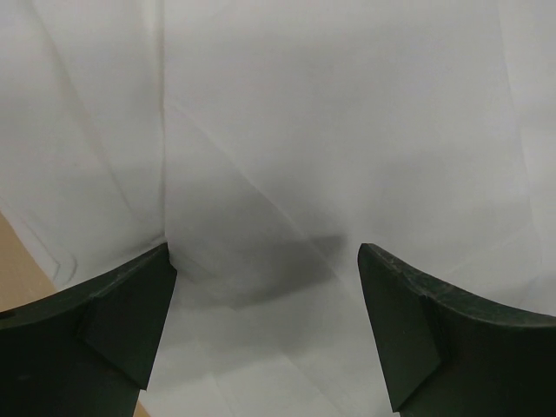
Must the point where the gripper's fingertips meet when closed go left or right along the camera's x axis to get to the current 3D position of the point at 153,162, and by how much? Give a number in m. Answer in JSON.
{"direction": "left", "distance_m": 0.044}

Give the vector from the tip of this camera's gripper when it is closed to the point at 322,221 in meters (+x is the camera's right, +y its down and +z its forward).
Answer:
(0.025, -0.013, 0.002)

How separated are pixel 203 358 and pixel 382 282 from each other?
0.096m

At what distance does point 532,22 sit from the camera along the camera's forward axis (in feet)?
0.488

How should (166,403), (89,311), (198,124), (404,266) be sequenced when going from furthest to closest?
(166,403)
(198,124)
(404,266)
(89,311)

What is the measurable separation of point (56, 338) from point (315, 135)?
0.112 metres

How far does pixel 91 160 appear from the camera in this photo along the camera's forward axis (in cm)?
13.0

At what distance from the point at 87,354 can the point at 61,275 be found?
7.1cm

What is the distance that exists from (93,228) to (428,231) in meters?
0.150

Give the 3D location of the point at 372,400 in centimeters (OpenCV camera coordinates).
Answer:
(5.2, 10.7, 19.2)

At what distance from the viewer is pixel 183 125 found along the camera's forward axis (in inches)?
5.20

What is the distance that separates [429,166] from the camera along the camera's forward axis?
0.508 ft

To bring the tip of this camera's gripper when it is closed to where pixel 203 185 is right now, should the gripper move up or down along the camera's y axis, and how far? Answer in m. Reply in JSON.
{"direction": "up", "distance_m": 0.028}

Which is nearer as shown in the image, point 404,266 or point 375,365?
point 404,266

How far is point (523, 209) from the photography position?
17.4 centimetres

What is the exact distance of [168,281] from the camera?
13.9cm

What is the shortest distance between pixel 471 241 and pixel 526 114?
65 mm

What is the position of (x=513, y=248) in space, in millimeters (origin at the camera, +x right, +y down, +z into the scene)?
(125, 19, 179)

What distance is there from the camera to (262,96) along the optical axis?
0.135 m

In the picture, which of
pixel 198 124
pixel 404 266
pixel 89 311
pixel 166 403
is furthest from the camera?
pixel 166 403

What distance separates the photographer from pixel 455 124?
15.2cm

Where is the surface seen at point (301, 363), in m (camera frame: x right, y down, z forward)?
(0.011, 0.077, 0.174)

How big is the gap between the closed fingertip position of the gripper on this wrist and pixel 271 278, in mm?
15

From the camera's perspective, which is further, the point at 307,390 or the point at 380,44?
the point at 307,390

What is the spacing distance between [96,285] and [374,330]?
97 mm

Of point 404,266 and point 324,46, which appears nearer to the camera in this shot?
point 404,266

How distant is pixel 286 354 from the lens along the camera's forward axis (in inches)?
6.69
